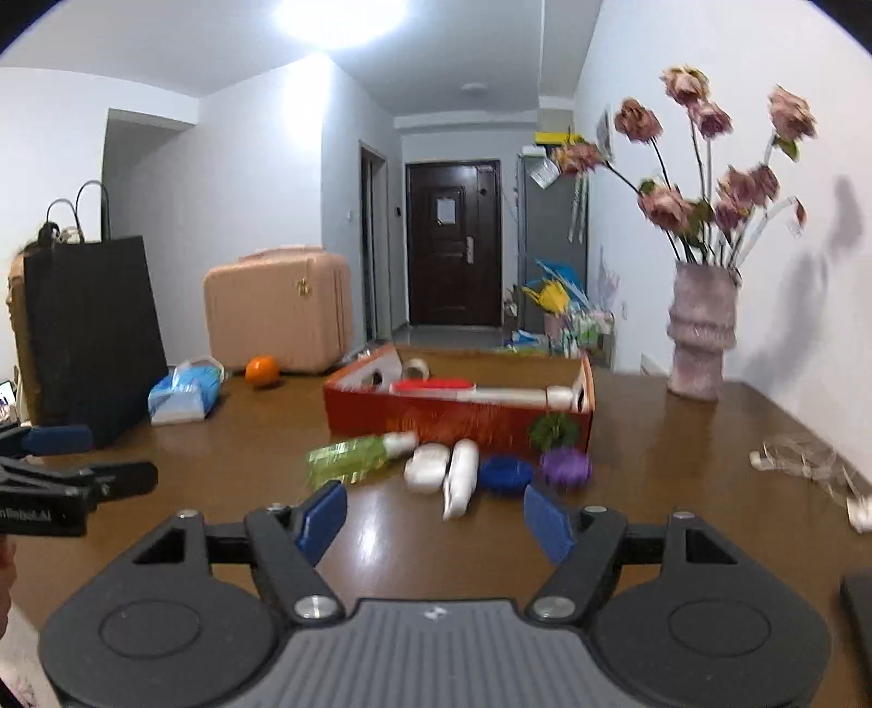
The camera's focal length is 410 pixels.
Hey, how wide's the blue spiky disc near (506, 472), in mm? 53 millimetres
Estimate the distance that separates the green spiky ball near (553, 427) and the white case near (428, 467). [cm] 14.0 centimetres
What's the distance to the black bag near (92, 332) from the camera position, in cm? 46.2 centimetres
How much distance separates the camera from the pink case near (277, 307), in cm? 72.9 centimetres
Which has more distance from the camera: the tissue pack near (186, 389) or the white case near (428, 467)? the tissue pack
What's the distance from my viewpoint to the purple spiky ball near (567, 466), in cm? 39.5 centimetres
